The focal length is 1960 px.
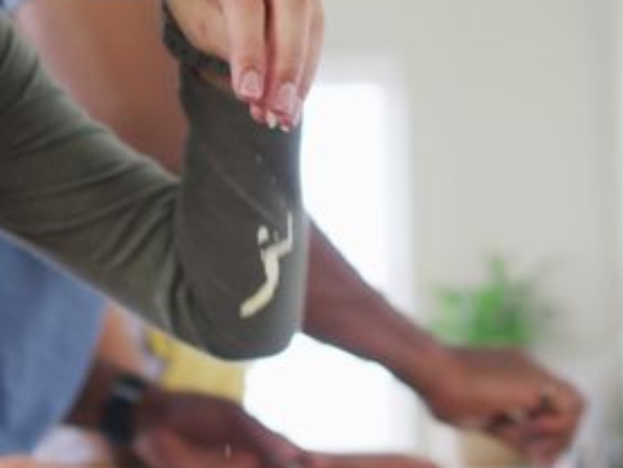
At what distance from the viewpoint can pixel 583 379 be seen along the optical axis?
7239mm

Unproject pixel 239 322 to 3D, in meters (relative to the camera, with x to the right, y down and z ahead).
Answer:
(-0.04, 0.05, 1.12)

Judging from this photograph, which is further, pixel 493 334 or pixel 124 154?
pixel 493 334

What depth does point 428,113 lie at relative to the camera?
7547mm

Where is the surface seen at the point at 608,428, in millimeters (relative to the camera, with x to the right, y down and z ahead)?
(1072, 702, 7081)

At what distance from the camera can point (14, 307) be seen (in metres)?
1.42

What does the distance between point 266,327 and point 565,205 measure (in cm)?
654

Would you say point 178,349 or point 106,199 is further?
point 178,349

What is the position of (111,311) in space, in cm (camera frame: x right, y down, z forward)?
(-20, 8, 192)

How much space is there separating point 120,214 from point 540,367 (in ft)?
1.02

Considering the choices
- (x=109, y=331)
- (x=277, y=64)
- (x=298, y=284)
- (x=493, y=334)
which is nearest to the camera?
(x=277, y=64)

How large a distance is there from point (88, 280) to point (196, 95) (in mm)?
235

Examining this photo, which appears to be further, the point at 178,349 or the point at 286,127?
the point at 178,349

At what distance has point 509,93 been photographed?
7.55 meters

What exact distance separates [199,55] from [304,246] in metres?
0.17

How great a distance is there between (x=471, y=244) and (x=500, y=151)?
0.38m

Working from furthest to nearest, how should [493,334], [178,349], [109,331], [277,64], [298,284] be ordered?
1. [493,334]
2. [178,349]
3. [109,331]
4. [298,284]
5. [277,64]

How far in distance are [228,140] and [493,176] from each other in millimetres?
6576

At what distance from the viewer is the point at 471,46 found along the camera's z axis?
24.8 ft

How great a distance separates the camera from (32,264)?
4.68 ft

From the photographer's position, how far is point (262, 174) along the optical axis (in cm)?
103

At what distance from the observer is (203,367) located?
239 centimetres

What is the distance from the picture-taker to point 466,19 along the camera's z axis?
754cm
